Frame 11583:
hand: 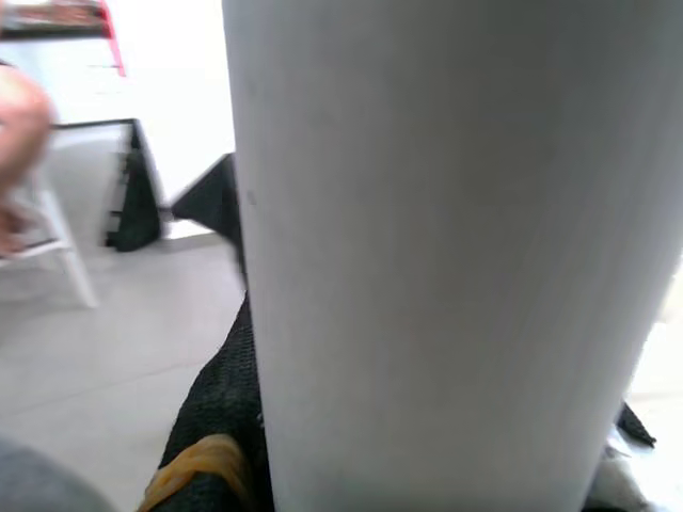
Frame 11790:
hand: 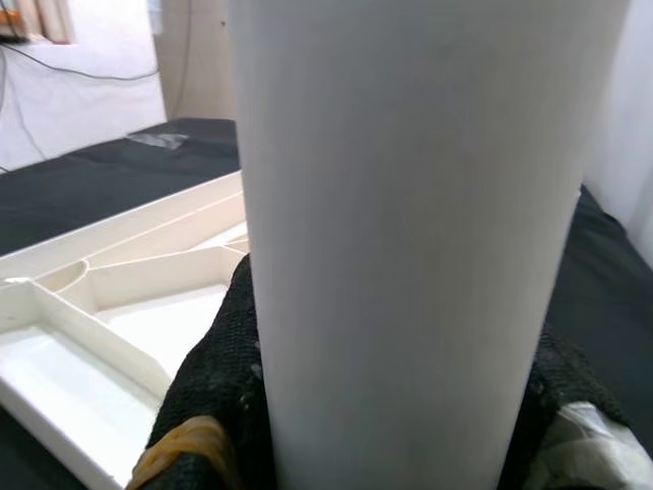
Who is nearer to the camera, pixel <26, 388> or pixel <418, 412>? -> pixel <418, 412>
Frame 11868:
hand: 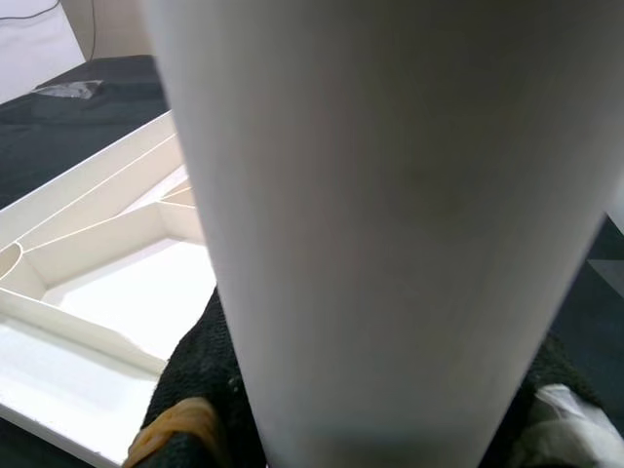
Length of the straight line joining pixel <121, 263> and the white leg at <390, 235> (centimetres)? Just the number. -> 27.1
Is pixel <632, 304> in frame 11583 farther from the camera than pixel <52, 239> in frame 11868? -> No.
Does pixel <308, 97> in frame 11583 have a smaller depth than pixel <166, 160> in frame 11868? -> Yes.
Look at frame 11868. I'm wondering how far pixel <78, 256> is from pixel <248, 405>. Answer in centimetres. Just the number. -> 26.7
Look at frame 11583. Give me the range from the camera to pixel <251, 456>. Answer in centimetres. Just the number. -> 5.9
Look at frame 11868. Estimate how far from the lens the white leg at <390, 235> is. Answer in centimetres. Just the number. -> 4.5
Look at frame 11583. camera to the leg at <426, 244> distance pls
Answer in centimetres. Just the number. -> 4.4
